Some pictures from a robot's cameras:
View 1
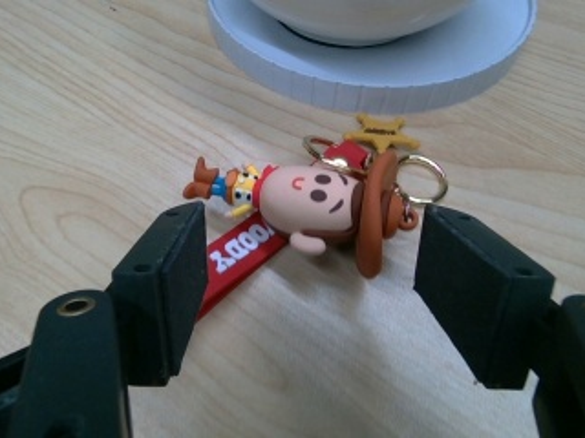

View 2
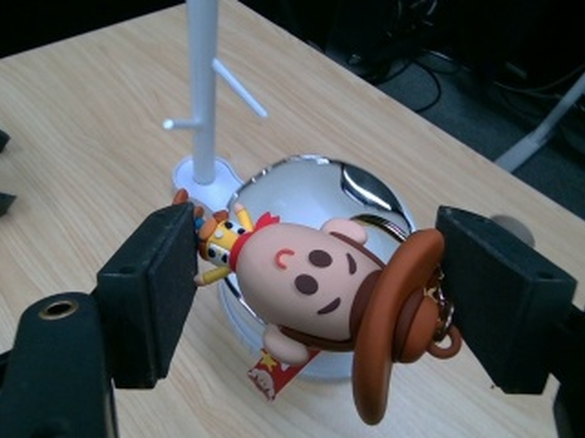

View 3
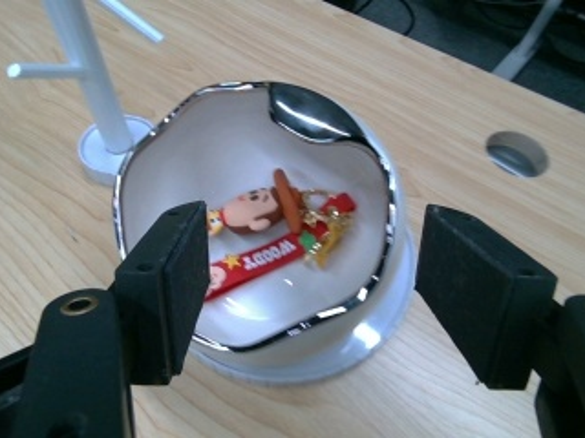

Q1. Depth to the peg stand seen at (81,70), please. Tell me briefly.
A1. 22.4 cm from the camera.

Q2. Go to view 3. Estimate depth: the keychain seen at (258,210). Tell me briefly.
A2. Approximately 22.4 cm.

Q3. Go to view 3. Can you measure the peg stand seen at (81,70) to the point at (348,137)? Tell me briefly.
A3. Around 16.5 cm, point to point.

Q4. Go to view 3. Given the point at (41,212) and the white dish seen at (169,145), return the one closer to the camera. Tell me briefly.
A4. Going with the white dish seen at (169,145).

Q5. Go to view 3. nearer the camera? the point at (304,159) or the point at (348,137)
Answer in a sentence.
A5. It looks like the point at (348,137) is nearer.

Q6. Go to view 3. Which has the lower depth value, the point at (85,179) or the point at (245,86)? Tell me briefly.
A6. The point at (245,86), it seems.

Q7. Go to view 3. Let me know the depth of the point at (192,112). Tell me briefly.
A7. Estimated at 20.1 cm.

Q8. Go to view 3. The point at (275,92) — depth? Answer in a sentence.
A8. The point at (275,92) sits about 17.2 cm away.

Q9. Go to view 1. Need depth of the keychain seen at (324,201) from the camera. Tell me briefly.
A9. Depth: 12.1 cm.

